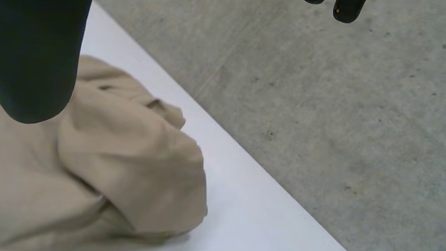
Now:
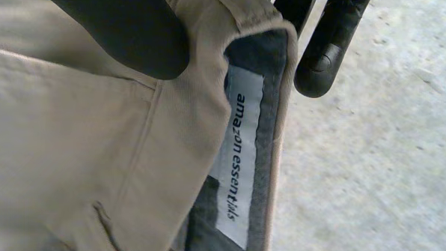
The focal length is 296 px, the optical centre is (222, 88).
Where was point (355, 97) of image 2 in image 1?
[391, 14]
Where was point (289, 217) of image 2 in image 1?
[319, 153]
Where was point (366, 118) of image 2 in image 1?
[404, 37]
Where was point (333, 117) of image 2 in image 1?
[365, 41]
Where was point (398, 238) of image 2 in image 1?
[443, 167]
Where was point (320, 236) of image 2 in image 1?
[355, 170]
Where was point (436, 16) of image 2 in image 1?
out of view
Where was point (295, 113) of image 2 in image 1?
[322, 41]
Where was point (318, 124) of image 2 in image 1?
[348, 51]
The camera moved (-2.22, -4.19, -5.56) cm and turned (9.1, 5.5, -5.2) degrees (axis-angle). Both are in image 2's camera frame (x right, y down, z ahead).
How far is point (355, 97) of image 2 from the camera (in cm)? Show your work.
In image 1: (391, 14)
Lens distortion: small
Without the rotation = (391, 14) rotated by (-9.1, -5.5, 5.2) degrees = (355, 78)
Disparity in y = 78 − 97 = -19 px
Pixels from centre = 78 − 88 = -10 px
Depth = (focal length × move down − pixels from centre × move ahead) ÷ disparity = (296 × (-4.19) − (-10) × (-5.56)) ÷ (-19) = (-1240.24 − 55.6) ÷ (-19) = -1295.84 ÷ (-19) = 68.2 cm
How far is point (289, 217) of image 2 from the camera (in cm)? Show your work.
In image 1: (319, 153)
Lens distortion: small
Without the rotation = (319, 153) rotated by (-9.1, -5.5, 5.2) degrees = (284, 210)
Disparity in y = 210 − 217 = -7 px, too small to triangulate
Depth ≈ 70.1 cm
